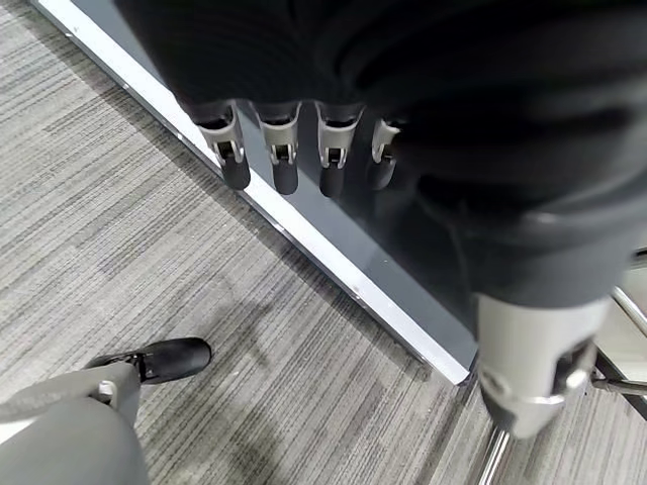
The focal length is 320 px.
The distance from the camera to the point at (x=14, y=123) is 551 millimeters.
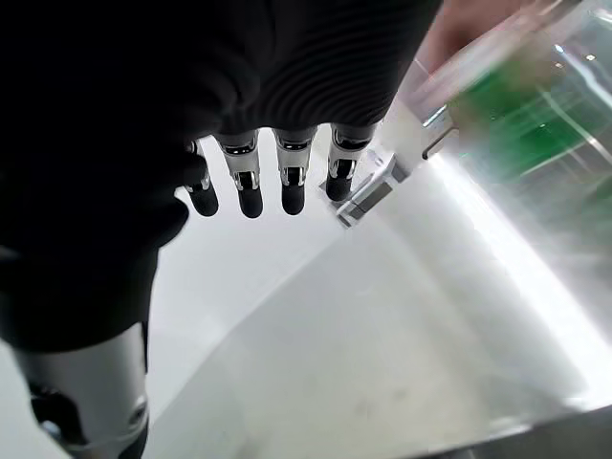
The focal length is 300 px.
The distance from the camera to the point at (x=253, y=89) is 59 millimeters.
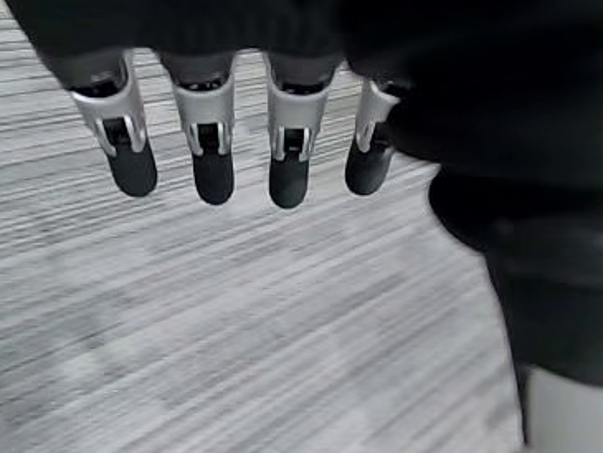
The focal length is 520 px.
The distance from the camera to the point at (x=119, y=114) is 144 millimeters.
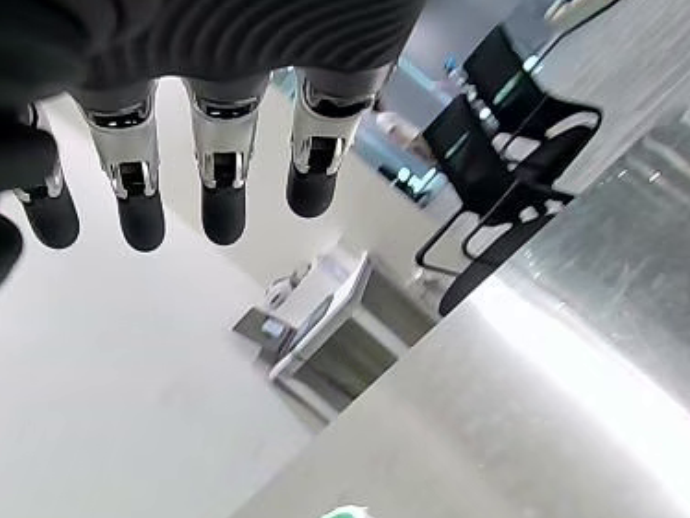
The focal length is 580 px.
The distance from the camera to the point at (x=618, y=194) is 535 millimeters.
